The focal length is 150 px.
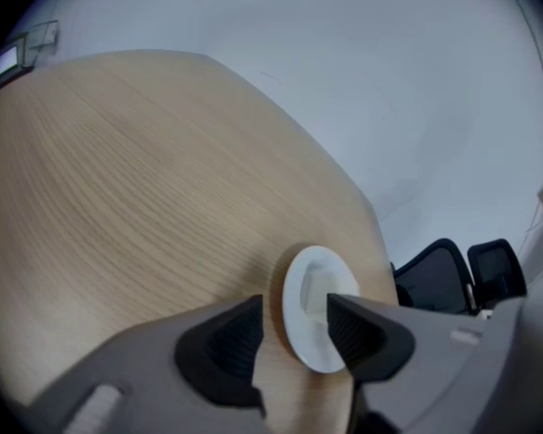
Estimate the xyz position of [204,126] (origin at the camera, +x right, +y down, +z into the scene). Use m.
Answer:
(-0.096, -0.127, 0.186)

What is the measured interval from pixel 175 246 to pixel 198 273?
0.028m

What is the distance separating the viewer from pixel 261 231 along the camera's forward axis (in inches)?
6.56

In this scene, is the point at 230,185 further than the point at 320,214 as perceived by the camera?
No

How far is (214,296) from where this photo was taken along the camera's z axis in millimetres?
106

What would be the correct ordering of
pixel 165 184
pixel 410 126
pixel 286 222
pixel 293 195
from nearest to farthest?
pixel 165 184 < pixel 286 222 < pixel 293 195 < pixel 410 126

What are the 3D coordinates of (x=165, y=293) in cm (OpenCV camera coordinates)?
(-7.7, 5.3, 8.7)

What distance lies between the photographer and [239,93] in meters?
0.317

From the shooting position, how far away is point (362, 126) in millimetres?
428

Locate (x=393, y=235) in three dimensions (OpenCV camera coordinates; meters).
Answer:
(0.731, 0.106, 0.714)

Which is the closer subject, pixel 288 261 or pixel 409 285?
pixel 288 261

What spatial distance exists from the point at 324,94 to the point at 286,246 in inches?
20.32

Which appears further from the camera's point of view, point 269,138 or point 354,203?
point 354,203

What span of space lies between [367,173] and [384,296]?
48.0 centimetres

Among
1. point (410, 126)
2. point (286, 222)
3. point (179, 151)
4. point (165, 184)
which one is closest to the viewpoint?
point (165, 184)

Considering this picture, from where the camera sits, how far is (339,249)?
247mm

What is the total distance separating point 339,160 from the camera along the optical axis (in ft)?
1.742

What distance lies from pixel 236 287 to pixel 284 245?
0.079m

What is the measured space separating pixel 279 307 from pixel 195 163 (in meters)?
0.177

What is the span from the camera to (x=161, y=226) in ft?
0.347

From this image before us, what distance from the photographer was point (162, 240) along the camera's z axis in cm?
10.2

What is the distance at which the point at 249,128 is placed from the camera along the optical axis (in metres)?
0.255

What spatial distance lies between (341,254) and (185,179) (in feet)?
0.850
